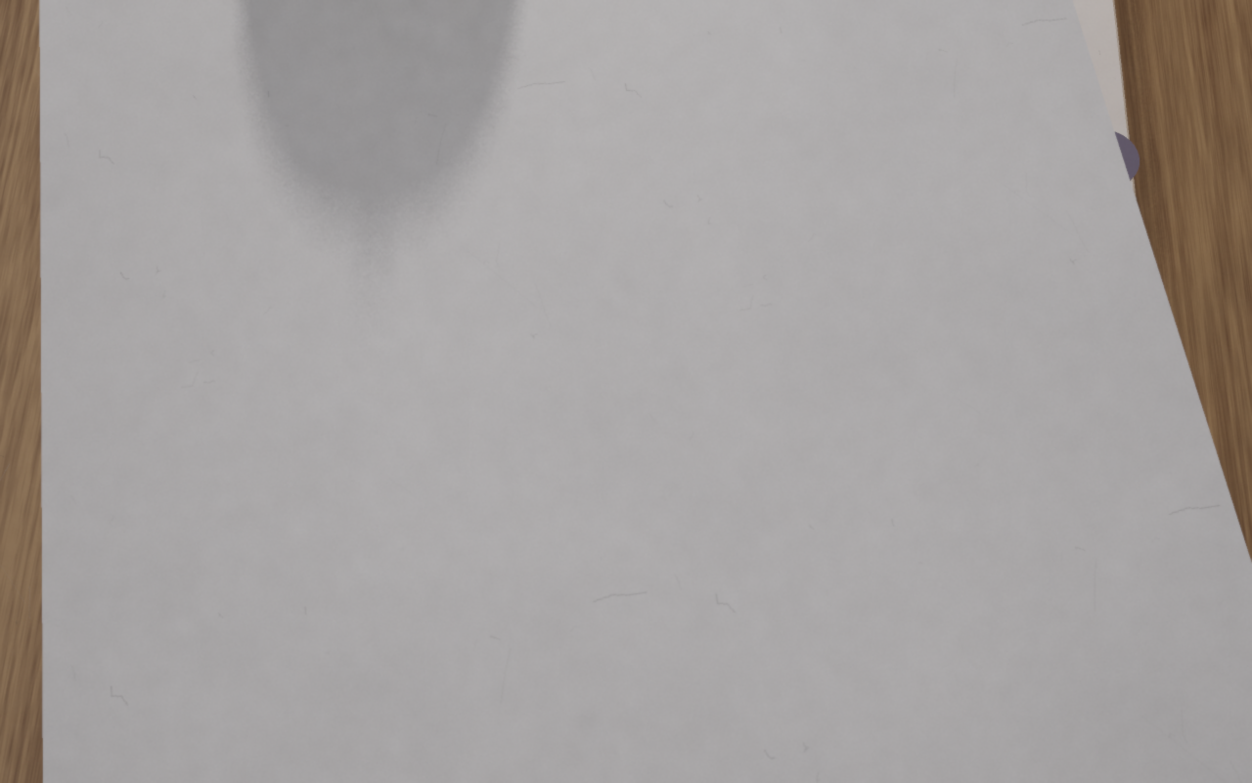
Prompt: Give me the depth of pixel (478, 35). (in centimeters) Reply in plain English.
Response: Its depth is about 32.9 cm.

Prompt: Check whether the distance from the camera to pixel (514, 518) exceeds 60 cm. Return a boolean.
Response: False

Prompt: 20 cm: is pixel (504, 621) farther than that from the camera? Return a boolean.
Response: True

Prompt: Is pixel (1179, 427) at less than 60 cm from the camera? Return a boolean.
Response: True

